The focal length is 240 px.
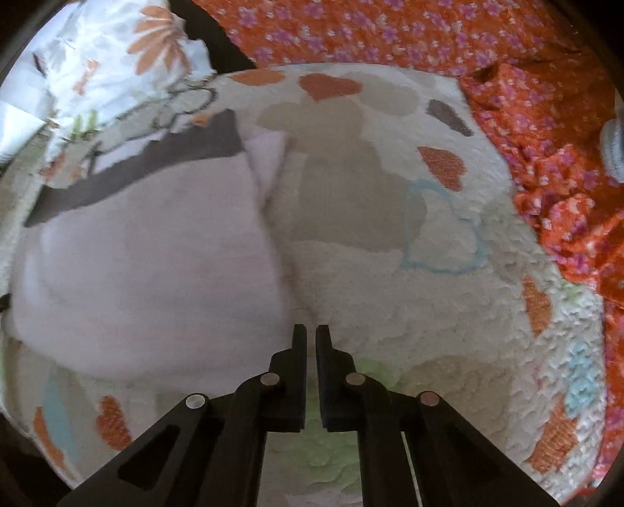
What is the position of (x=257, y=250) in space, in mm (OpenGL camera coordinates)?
(-34, 12, -158)

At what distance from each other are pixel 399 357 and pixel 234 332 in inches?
4.17

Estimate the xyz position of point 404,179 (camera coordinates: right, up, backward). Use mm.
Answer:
(87, 80, -194)

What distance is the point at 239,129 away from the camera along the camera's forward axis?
20.6 cm

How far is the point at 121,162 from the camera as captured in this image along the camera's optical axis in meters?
0.20

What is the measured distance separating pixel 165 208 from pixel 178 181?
2.8cm

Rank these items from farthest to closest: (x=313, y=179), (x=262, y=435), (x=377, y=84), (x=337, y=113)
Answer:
(x=377, y=84), (x=337, y=113), (x=313, y=179), (x=262, y=435)

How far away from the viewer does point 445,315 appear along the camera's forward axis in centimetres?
15.0

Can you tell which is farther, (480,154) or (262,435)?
(480,154)

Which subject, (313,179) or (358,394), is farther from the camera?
(313,179)

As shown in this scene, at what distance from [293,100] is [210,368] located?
0.28 metres

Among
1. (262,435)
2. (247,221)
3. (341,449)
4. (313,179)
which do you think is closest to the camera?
(262,435)

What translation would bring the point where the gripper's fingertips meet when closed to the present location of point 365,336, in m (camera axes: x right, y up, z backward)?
(0.035, -0.007, -0.016)

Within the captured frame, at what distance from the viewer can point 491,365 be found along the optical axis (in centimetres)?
13.1

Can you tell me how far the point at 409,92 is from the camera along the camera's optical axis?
25.1 cm

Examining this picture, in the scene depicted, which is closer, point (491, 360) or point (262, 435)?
point (262, 435)

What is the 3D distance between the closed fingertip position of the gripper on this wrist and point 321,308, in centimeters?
2.7

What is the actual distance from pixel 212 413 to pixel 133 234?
6.68 inches

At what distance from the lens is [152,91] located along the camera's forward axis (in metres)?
0.25

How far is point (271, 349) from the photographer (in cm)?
13.6

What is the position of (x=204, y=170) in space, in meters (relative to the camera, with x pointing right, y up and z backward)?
(-0.090, 0.085, -0.182)

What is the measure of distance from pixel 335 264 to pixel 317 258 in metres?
0.01

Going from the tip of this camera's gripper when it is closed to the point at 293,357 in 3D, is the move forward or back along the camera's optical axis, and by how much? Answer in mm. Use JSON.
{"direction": "back", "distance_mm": 38}

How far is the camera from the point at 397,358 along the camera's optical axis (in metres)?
0.14

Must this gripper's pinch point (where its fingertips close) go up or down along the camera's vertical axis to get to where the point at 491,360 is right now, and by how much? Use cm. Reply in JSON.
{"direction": "down", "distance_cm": 3.4}

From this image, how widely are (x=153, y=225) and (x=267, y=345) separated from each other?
0.436ft

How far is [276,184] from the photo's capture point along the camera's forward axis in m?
0.19
